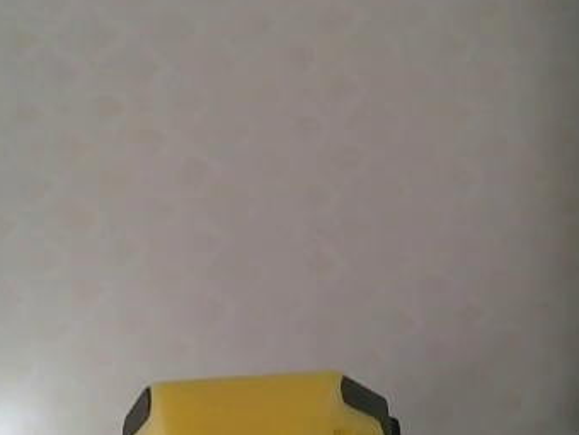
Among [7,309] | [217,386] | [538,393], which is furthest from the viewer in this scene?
[538,393]

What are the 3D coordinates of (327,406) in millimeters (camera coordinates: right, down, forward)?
(6, 31, 109)

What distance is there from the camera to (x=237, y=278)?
0.649m

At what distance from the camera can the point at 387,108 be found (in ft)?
2.166

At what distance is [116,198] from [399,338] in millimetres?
307

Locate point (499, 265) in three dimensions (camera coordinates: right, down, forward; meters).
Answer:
(0.214, 0.049, 0.674)

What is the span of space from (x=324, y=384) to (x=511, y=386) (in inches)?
24.63

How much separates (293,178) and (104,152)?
7.00 inches

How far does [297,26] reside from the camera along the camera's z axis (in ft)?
2.134

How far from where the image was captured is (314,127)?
2.145 ft

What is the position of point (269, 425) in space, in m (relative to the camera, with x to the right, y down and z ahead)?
(-0.003, 0.033, 0.104)

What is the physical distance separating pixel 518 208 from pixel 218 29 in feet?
1.125

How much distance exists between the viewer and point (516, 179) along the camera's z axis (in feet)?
2.209

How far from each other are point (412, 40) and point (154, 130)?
0.264m

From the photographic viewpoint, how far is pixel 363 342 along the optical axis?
2.178 ft

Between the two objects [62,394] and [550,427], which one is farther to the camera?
[550,427]

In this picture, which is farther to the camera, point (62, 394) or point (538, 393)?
point (538, 393)

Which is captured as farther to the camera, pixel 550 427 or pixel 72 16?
pixel 550 427

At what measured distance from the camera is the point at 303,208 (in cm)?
65.5

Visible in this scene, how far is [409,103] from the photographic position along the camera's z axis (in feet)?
2.173

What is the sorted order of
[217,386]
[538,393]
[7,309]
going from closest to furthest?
[217,386], [7,309], [538,393]

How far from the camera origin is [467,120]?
26.29 inches

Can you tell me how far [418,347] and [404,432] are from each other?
0.293 feet
